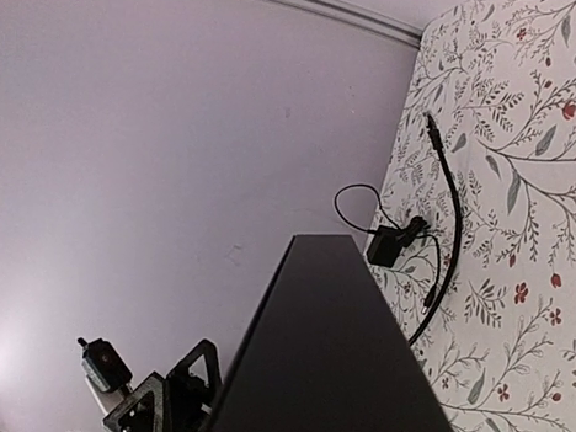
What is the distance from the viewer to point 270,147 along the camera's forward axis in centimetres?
69.9

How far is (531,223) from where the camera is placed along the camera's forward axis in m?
0.29

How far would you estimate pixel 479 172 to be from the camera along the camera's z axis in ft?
1.27

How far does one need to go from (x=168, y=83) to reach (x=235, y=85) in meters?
0.11

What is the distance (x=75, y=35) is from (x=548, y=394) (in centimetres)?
80.2

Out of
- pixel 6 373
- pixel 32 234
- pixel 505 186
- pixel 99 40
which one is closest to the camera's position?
pixel 505 186

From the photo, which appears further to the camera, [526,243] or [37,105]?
[37,105]

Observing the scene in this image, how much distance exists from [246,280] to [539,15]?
1.990ft

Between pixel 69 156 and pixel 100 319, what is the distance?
303 mm

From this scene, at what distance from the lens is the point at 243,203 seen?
71.3 centimetres

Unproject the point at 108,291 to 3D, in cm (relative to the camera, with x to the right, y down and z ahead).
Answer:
(-33.0, 13.4, 71.7)

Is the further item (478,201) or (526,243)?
(478,201)

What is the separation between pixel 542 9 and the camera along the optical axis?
31.7 centimetres

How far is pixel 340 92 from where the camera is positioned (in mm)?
692

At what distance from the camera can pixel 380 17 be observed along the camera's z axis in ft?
2.13

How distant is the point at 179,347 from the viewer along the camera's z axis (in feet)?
2.46

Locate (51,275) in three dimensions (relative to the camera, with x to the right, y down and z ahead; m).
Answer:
(-0.445, 0.105, 0.698)

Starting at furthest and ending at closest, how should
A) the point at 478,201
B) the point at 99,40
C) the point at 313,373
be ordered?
the point at 99,40 → the point at 478,201 → the point at 313,373

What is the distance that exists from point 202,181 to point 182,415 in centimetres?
41.3

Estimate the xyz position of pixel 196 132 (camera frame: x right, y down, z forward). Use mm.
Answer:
(-153, -139, 681)

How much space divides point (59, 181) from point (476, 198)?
2.153 ft

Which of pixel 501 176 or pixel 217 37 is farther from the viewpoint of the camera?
pixel 217 37

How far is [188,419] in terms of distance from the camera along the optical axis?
375 mm
